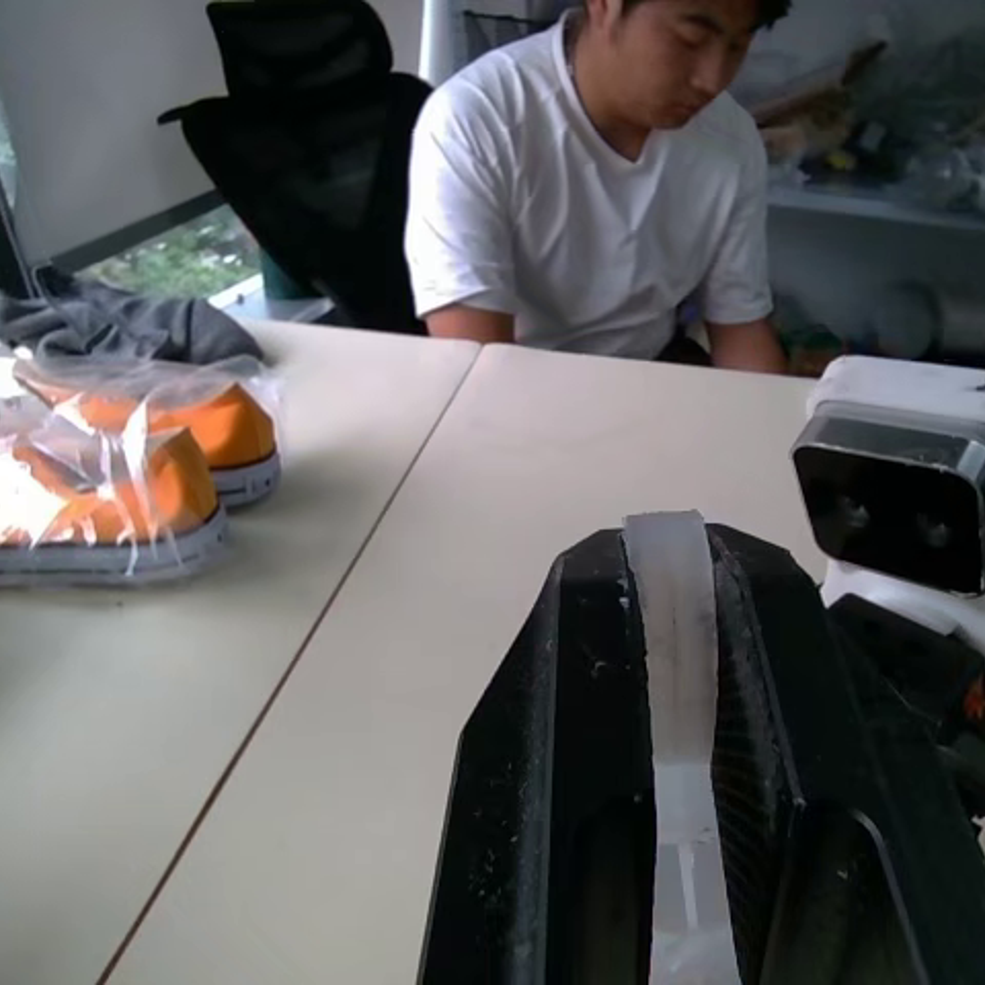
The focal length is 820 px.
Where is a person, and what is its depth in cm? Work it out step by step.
Location: (583, 185)
Edge pixels: (409, 182), (767, 186)
Size in pixels = √((767 - 409)² + (186 - 182)²) = 358 px
Actual size ≈ 43.1 cm
Distance from the camera = focal length × actual size / size in pixels = 820 × 43.1 / 358 = 98.7 cm
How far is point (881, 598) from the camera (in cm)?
19.7
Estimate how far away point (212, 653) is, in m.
0.406
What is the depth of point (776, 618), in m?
0.075
